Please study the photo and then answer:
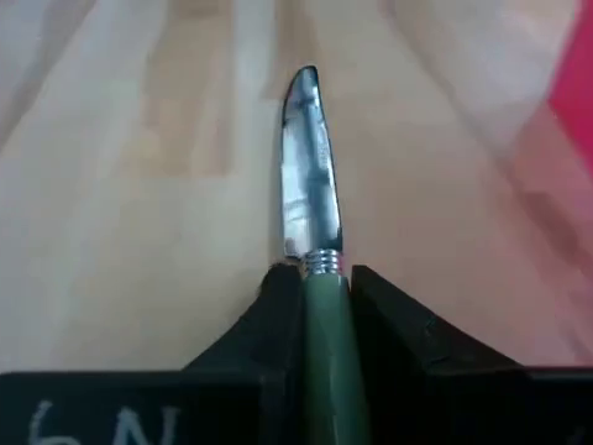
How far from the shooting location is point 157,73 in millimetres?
159

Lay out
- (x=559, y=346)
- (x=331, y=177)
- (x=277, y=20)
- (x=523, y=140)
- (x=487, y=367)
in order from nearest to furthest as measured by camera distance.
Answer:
(x=487, y=367), (x=559, y=346), (x=331, y=177), (x=523, y=140), (x=277, y=20)

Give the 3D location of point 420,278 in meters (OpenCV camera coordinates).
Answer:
(0.032, 0.014, 0.102)

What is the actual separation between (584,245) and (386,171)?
0.059 metres

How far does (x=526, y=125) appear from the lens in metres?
0.147

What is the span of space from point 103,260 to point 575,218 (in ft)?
0.437

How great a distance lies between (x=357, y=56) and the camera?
0.573 feet

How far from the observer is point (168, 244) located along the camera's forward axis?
106 mm

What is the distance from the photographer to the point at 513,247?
0.361 ft

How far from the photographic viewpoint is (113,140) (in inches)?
5.20

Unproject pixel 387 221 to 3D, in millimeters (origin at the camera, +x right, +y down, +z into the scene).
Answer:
(26, 0, 114)

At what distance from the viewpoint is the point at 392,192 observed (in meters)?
0.122

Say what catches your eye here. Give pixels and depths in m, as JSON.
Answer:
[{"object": "green knife", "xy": [309, 161], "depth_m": 0.116}]

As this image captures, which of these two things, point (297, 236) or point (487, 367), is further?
point (297, 236)

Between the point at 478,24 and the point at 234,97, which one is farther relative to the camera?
the point at 478,24

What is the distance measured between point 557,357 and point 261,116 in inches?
4.42

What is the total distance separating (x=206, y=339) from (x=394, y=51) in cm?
15.0

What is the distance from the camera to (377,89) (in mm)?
158
